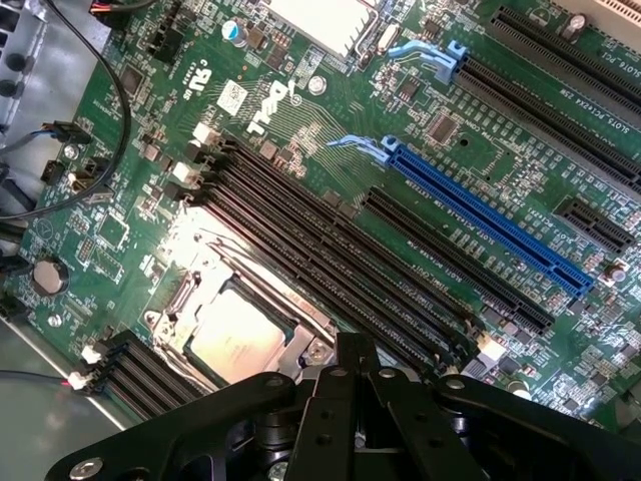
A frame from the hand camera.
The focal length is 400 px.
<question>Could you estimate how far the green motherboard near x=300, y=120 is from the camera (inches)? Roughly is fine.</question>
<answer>I'd say 7 inches.</answer>
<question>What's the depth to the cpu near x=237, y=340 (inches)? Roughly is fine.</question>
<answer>8 inches.</answer>
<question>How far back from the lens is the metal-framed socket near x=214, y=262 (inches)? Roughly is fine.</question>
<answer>It's roughly 8 inches from the lens.</answer>
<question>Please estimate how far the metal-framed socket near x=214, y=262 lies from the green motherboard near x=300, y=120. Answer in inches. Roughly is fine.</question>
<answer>~3 inches</answer>
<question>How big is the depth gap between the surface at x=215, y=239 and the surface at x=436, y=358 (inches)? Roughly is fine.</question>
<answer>I'd say 1 inch.</answer>
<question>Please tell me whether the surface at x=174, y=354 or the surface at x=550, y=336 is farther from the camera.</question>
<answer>The farther one is the surface at x=174, y=354.</answer>
